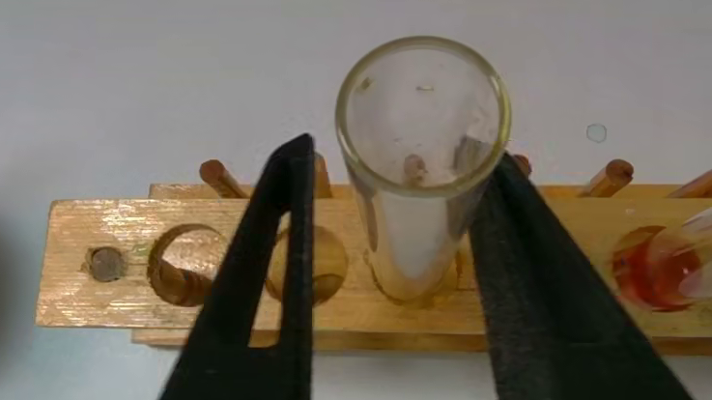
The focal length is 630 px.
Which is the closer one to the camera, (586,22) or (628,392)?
(628,392)

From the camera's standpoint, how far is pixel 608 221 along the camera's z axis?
166 millimetres

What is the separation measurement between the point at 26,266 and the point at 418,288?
0.642 ft

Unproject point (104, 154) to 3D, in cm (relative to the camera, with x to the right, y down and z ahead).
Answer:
(-11.3, -2.1, 27.6)

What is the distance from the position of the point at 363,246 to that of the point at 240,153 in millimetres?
123

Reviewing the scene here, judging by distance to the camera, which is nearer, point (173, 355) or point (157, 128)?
point (173, 355)

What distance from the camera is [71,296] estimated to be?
0.541ft

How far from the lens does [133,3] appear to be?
11.81 inches

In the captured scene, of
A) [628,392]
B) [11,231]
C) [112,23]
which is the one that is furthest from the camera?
[112,23]

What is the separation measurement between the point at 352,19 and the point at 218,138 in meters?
0.084

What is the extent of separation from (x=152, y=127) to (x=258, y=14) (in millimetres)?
74

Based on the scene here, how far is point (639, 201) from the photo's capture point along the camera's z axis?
16.9 centimetres

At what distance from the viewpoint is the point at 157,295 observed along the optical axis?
16.4 cm

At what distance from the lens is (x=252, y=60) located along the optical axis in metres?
0.286

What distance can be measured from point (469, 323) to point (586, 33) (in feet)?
0.585

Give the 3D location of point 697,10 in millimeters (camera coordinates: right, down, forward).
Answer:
(155, -86, 283)

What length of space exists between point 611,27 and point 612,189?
136 millimetres

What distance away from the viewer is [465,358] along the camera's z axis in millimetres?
242

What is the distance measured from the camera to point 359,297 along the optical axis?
0.163 meters

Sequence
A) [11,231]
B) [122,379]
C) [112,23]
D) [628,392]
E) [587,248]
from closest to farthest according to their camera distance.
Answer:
[628,392] < [587,248] < [122,379] < [11,231] < [112,23]

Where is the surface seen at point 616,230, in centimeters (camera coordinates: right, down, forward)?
(6.8, 0.8, 16.5)

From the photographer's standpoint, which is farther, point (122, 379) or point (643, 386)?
point (122, 379)

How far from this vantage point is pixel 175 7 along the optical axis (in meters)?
0.298
